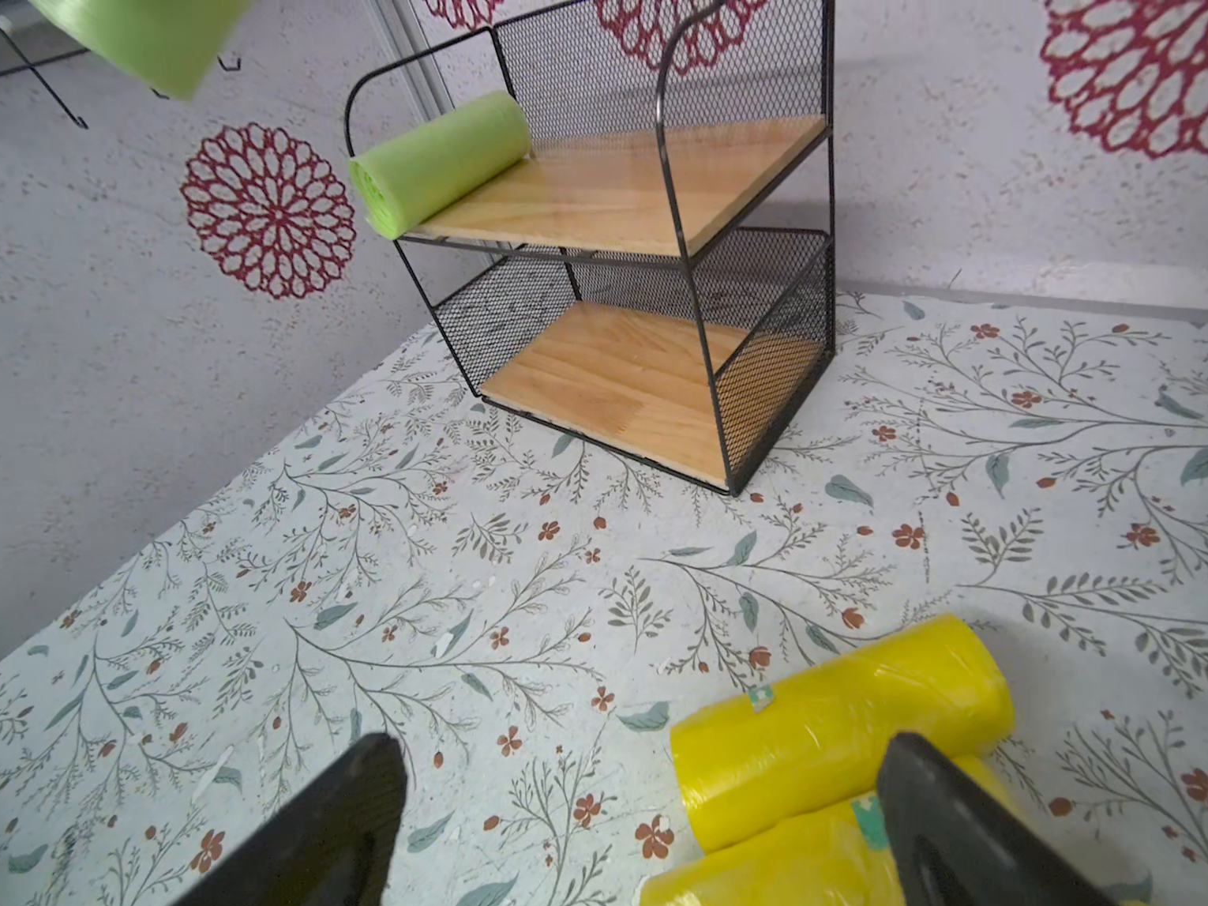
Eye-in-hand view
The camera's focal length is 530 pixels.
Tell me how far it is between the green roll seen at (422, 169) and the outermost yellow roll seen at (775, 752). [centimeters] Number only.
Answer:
41.1
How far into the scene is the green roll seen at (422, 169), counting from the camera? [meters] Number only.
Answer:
0.384
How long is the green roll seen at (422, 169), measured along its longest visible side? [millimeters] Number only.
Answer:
138
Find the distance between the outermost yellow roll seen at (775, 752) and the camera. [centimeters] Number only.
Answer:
21.2
